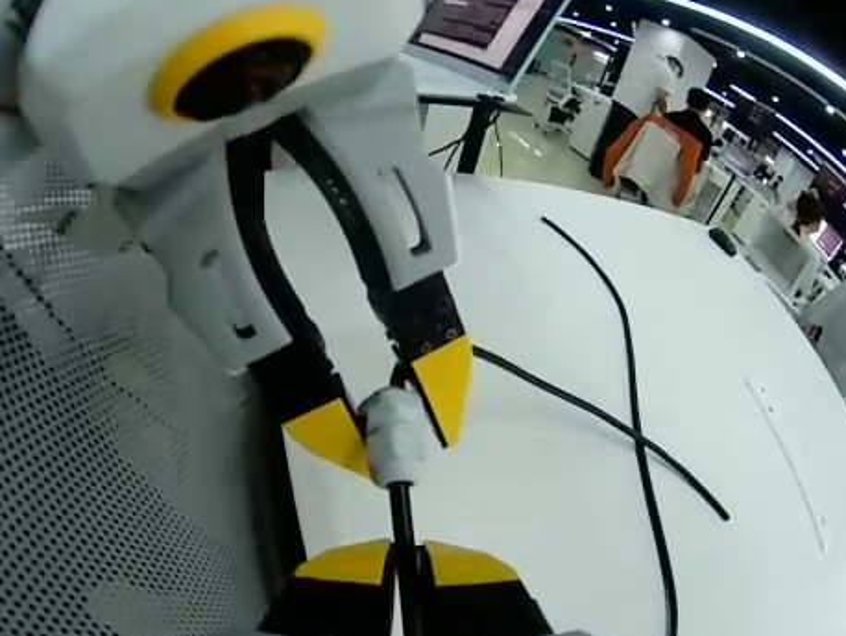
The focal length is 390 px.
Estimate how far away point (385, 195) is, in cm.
9.9
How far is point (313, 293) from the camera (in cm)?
32.8
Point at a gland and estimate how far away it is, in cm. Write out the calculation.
Pixel: (394, 444)
Endpoints: (389, 386), (408, 482)
Span in pixels = sqrt((408 - 389)**2 + (482 - 386)**2) = 98 px
Actual span ~ 3.2 cm
Depth = focal length * actual span / span in pixels = 390 * 3.2 / 98 = 12.7 cm
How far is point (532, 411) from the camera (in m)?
0.299
